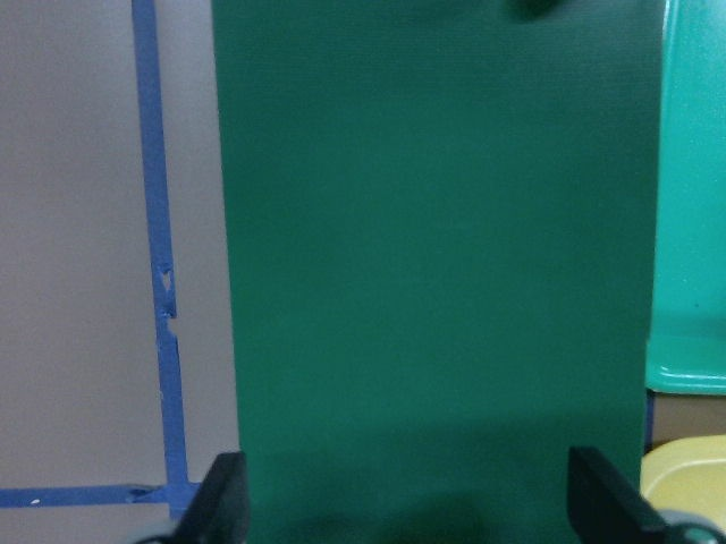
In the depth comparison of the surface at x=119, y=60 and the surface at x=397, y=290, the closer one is the surface at x=397, y=290.
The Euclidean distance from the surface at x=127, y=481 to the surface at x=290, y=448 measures 119 millimeters.
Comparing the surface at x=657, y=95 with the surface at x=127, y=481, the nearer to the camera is the surface at x=657, y=95.
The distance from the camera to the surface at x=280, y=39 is 167 millimeters.
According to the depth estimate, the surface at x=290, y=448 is 187 millimeters from the camera.
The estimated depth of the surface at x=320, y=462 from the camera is 189 millimeters.
